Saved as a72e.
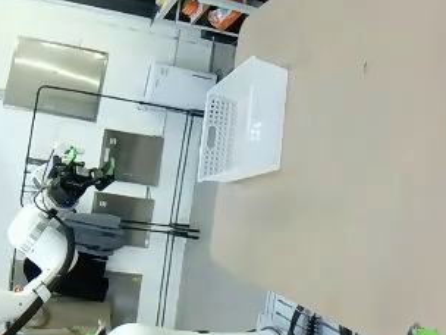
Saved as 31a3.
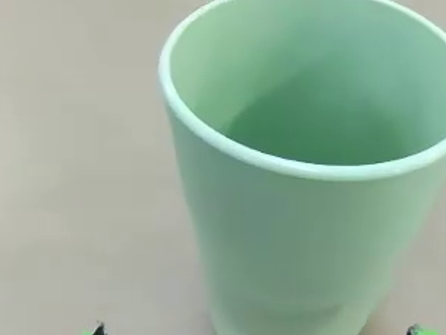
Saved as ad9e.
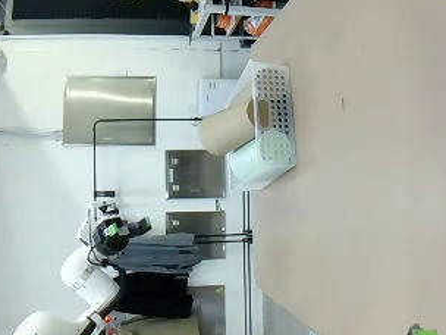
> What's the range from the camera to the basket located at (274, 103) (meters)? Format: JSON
{"value_m": 0.94}
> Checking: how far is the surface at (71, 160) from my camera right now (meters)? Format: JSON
{"value_m": 4.18}
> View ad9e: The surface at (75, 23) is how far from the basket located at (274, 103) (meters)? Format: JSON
{"value_m": 3.68}
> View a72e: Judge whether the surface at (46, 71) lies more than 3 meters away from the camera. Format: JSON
{"value": true}
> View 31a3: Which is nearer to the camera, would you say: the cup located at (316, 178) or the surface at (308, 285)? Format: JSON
{"value": "cup located at (316, 178)"}
